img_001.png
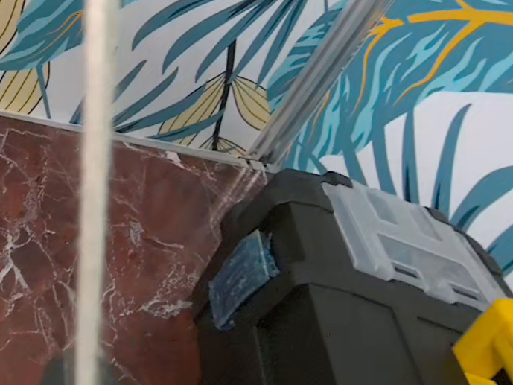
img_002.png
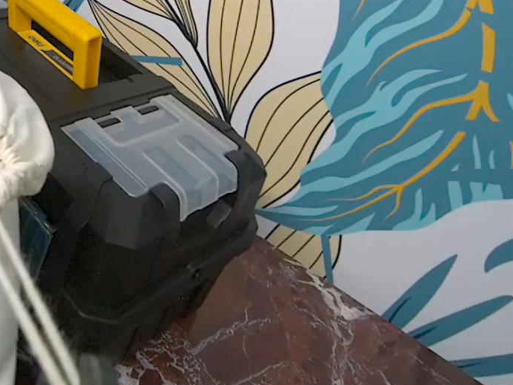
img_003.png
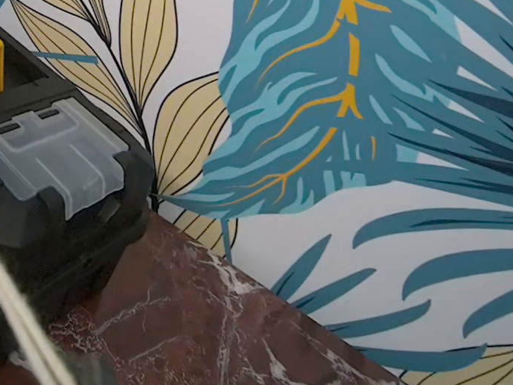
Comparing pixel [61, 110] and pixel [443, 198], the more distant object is pixel [443, 198].
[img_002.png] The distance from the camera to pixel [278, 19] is 22.7 inches.
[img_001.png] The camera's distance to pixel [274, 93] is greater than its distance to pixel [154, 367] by 12.7 inches.
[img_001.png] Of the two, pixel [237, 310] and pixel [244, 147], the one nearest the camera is pixel [237, 310].
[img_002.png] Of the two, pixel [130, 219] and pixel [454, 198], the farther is pixel [454, 198].
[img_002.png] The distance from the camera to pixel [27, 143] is 7.4 inches.
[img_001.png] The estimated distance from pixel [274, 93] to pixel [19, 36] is 15.3 inches.
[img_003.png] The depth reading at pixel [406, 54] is 22.0 inches.
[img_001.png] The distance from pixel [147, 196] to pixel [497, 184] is 13.6 inches.
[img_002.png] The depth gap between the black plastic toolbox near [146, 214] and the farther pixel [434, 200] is 11.0 inches.
